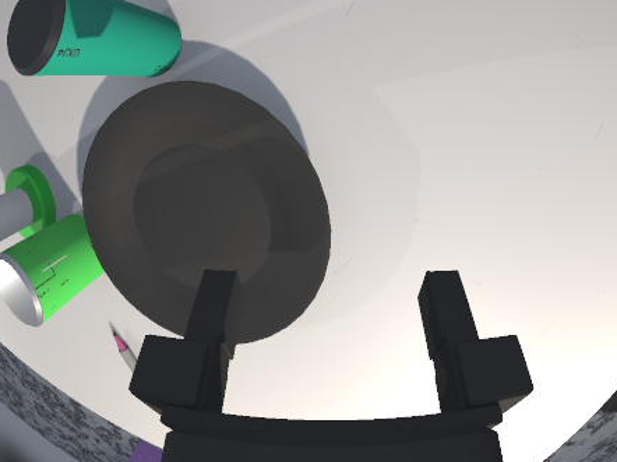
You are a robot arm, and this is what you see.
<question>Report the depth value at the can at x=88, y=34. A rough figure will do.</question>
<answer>The camera is 12cm from the can at x=88, y=34.</answer>
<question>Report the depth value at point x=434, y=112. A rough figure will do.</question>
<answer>The camera is 22cm from point x=434, y=112.</answer>
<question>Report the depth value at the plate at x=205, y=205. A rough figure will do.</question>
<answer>The camera is 27cm from the plate at x=205, y=205.</answer>
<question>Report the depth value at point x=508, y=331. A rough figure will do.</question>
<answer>The camera is 28cm from point x=508, y=331.</answer>
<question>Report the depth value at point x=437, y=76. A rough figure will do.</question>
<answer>The camera is 21cm from point x=437, y=76.</answer>
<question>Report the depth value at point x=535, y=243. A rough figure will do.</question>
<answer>The camera is 24cm from point x=535, y=243.</answer>
